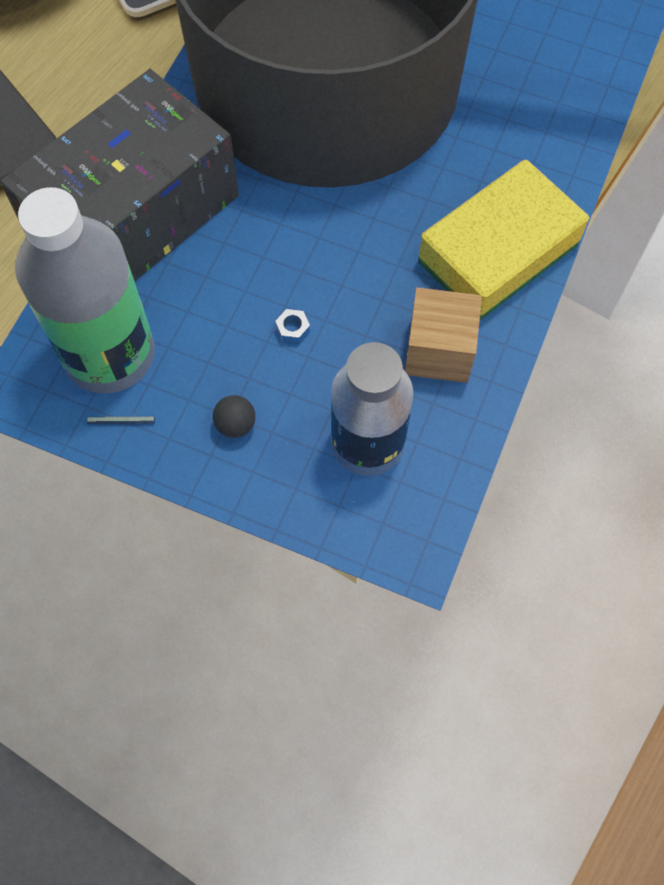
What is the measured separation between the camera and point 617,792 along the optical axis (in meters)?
1.356

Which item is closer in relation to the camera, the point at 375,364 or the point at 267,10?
the point at 375,364

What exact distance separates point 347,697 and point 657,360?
70.6 cm

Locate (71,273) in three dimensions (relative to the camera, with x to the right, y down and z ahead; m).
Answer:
(-0.138, -0.090, 0.547)

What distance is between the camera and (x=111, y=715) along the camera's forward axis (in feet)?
4.573

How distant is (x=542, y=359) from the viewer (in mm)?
1599

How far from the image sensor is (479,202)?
67.4cm

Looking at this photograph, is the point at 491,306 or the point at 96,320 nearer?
the point at 96,320

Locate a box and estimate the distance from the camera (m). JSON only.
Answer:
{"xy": [138, 169], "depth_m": 0.644}

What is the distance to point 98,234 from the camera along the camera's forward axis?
55.6cm

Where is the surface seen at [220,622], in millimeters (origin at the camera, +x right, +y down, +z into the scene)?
(-157, 253, 1442)

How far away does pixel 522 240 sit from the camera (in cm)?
66.3

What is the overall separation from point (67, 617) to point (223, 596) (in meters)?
0.219

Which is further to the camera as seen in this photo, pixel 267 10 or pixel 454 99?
pixel 267 10

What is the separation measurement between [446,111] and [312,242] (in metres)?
0.132

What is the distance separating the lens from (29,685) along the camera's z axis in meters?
1.409

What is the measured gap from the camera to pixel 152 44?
2.525 ft

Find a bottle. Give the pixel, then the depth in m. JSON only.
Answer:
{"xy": [370, 410], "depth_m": 0.561}

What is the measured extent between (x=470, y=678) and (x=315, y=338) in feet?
2.824
